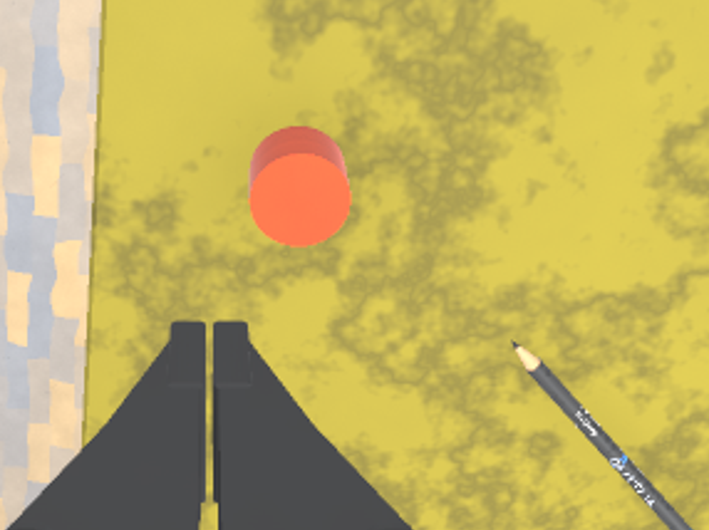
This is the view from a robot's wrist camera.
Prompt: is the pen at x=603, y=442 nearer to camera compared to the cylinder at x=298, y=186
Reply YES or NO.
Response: NO

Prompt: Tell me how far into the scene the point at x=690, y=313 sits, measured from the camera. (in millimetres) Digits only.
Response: 430

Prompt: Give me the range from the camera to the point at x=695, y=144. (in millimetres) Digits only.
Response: 398

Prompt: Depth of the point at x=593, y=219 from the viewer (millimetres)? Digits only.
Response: 408

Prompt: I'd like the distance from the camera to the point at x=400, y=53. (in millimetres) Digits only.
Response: 372

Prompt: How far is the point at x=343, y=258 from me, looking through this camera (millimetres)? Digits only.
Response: 406

